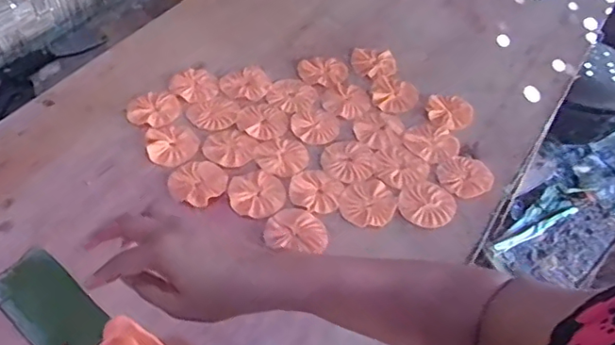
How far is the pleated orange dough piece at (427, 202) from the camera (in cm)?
75.9
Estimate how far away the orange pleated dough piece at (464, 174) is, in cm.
79.2
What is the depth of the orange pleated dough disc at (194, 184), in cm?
75.0
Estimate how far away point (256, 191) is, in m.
0.744
